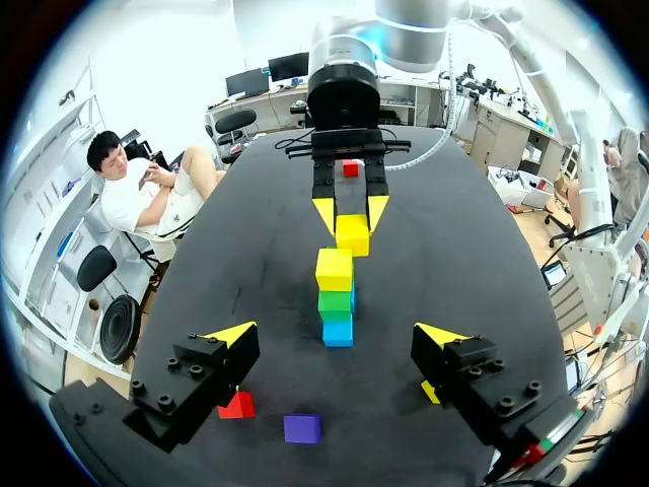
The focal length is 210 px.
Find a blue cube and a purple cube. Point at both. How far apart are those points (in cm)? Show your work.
Blue cube: pixel (337, 332), depth ≈ 20.5 cm
Purple cube: pixel (300, 428), depth ≈ 14.4 cm
Gap in the image plane ≈ 8.9 cm
Depth gap = 20.5 - 14.4 = 6.1 cm
Distance = √(gap in the image plane² + depth gap²) = √(8.9² + 6.1²) = 10.8 cm
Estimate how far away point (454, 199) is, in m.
0.368
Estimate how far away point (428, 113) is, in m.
2.260
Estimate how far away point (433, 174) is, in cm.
42.6
